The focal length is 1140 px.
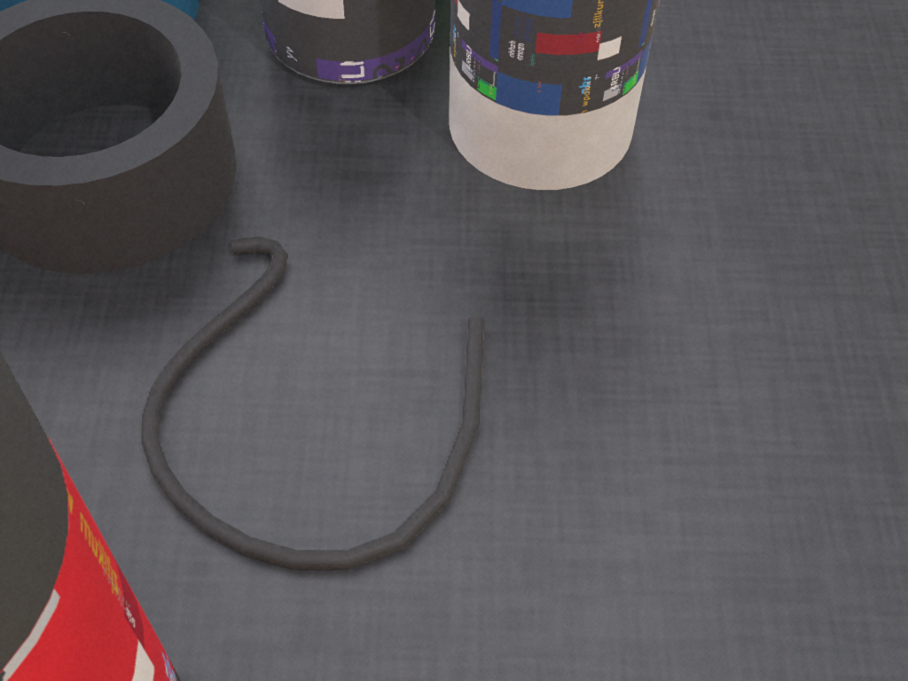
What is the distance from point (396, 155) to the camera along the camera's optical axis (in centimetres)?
46.0

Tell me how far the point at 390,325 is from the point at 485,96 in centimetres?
9.2

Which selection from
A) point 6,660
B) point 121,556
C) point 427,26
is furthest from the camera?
point 427,26

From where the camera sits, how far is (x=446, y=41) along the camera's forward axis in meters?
0.500

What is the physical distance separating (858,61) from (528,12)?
19.0 centimetres

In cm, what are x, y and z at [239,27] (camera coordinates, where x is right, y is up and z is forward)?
(-9.4, 13.7, 50.2)

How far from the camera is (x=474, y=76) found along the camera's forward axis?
0.420 meters

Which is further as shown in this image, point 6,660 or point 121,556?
point 121,556

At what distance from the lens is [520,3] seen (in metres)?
0.380

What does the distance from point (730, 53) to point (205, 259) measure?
244mm

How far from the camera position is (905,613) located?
353 millimetres

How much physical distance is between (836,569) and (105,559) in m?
0.233

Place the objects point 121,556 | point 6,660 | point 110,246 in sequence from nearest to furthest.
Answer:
point 6,660 < point 121,556 < point 110,246

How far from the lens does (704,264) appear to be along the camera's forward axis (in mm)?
430

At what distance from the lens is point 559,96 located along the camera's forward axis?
410 mm

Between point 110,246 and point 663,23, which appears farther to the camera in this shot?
point 663,23

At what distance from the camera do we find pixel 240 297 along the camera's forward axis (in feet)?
1.347

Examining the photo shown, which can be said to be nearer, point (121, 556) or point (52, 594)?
point (52, 594)

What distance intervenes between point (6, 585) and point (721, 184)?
34.2 centimetres

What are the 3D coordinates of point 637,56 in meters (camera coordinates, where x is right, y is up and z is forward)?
(0.066, 0.103, 0.413)

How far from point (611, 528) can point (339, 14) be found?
226mm

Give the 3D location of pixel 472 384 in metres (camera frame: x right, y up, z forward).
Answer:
(0.006, -0.015, 0.391)

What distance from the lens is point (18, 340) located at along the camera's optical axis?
0.406 metres
